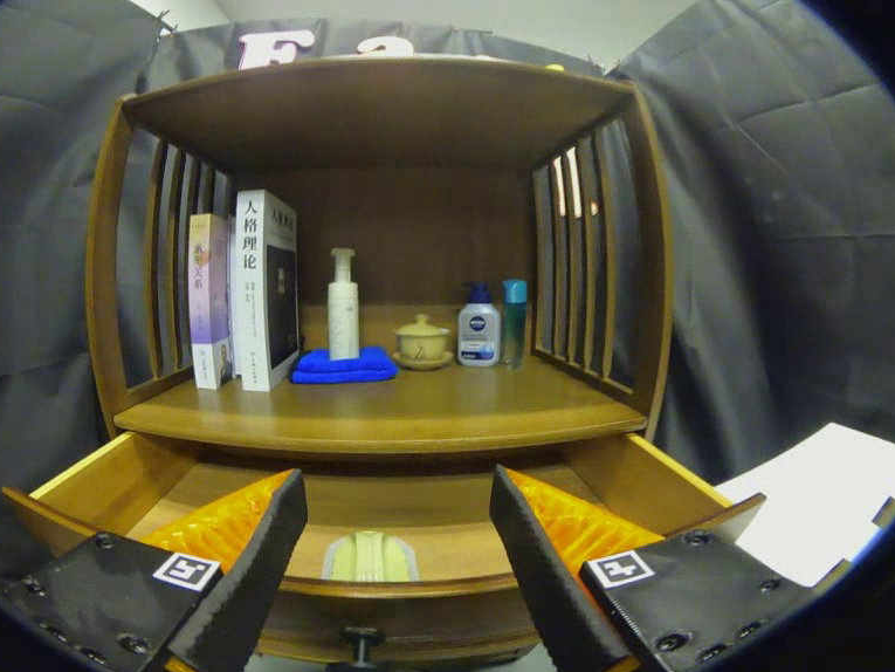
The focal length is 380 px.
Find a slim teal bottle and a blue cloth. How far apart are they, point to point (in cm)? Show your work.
Slim teal bottle: at (513, 340), depth ≈ 53.3 cm
Blue cloth: at (319, 371), depth ≈ 47.0 cm
Offset across the image ≈ 26.5 cm
Depth offset = 53.3 − 47.0 = 6.3 cm
Straight-line distance = √(offset across the image² + depth offset²) = √(26.5² + 6.3²) = 27.2 cm
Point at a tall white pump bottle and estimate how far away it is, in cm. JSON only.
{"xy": [341, 289], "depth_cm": 52.6}
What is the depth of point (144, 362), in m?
0.775
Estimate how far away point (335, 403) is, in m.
0.395
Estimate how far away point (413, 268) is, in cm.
62.3
